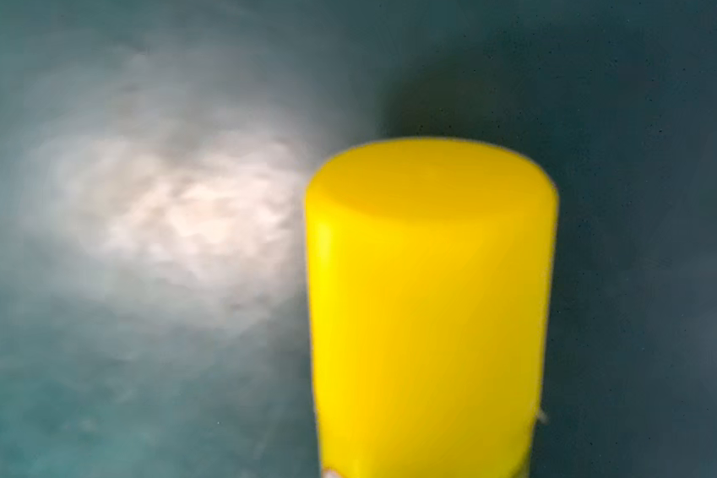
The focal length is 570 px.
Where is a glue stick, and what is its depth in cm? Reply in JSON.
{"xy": [427, 215], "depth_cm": 5.6}
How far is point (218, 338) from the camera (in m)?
0.088
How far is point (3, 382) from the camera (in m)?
0.095
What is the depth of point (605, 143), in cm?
7.2
